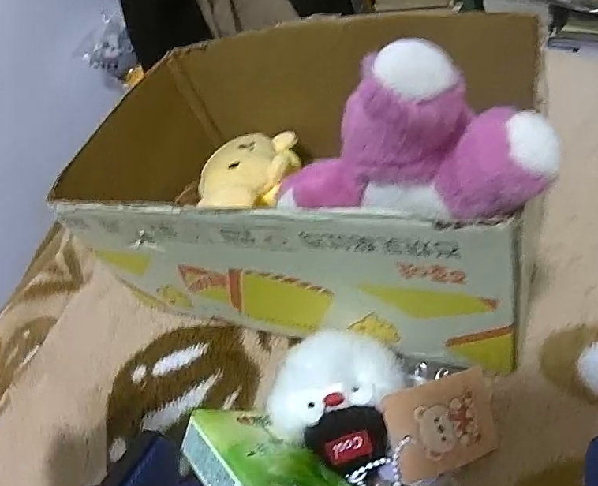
Operator: How far is the white plush at (340, 383) from me, looking through this camera in centimeters? Round it. Reply in plain English.
Robot: The white plush at (340, 383) is at a depth of 20 centimeters.
Operator: Looking at this photo, is the point at (330, 201) or the point at (554, 245) farther from where the picture was taken? Reply in plain English.
Robot: Between the point at (330, 201) and the point at (554, 245), the greater distance from the camera belongs to the point at (554, 245).
Operator: Tell me the distance from the camera to the point at (416, 259). In centimeters, please. Round it. Reply in plain English.
Robot: The camera is separated from the point at (416, 259) by 16 centimeters.
Operator: What's the distance from my viewpoint to the point at (185, 249) in centimeters? Round it. Reply in plain English.
Robot: The z-distance from the camera to the point at (185, 249) is 22 centimeters.
Operator: Which is farther away in this picture, the point at (369, 36) or the point at (456, 209)? Reply in plain English.
Robot: In terms of distance to the camera, between the point at (369, 36) and the point at (456, 209) the larger belongs to the point at (369, 36).
Operator: Quick one: depth of the point at (238, 39) in centimeters? Round it. Reply in plain English.
Robot: The point at (238, 39) lies at roughly 29 centimeters from the camera.
